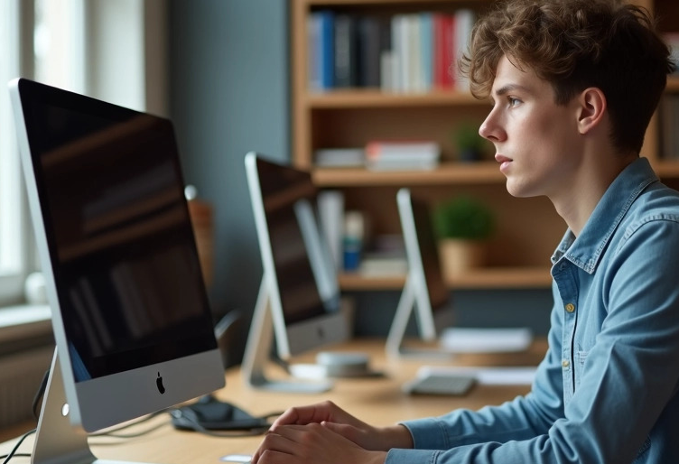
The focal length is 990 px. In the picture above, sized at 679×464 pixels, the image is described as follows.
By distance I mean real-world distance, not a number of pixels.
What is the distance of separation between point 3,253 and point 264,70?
1272 mm

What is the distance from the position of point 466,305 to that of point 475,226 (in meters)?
0.32

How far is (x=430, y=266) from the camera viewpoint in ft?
10.2

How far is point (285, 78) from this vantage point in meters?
3.70

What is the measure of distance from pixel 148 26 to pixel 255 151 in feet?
1.90

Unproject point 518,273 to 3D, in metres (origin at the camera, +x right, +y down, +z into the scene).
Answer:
(0.66, 0.15, 3.64)

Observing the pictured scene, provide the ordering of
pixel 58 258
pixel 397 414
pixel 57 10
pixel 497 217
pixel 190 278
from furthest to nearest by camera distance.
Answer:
pixel 497 217 > pixel 57 10 > pixel 397 414 > pixel 190 278 > pixel 58 258

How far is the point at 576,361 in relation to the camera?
1.45 m

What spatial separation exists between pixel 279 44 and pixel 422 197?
0.82 meters

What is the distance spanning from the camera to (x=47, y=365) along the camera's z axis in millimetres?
2305

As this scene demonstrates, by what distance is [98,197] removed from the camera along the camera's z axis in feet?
4.54

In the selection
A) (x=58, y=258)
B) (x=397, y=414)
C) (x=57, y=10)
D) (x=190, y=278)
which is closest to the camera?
(x=58, y=258)

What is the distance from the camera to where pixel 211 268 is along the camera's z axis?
3.57 metres

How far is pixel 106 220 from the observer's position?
4.56ft

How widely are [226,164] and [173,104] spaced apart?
0.30 meters

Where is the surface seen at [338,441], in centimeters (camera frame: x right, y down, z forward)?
(0, 29, 136)

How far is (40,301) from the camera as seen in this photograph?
2755mm

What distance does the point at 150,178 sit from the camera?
1.55m

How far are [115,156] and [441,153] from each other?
2.59 metres

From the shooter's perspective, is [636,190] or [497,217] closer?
[636,190]

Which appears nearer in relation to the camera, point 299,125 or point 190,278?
point 190,278

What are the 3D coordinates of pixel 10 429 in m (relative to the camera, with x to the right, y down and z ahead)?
(-0.66, 0.40, 2.03)
